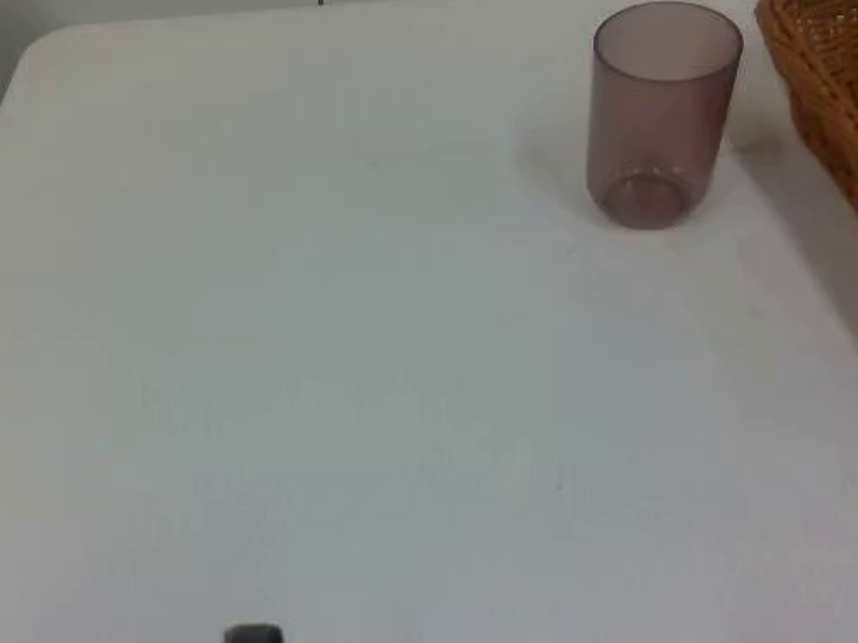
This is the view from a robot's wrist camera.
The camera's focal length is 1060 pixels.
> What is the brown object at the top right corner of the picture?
It is a woven basket.
> Judging by the image, how wide do you think the purple cup at (x=663, y=113) is in cm?
About 6.4cm.
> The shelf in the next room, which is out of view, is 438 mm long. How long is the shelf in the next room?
The shelf in the next room is 438 mm long.
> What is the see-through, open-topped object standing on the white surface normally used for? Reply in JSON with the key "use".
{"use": "holding drinks"}
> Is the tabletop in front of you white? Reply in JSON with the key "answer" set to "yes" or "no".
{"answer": "yes"}
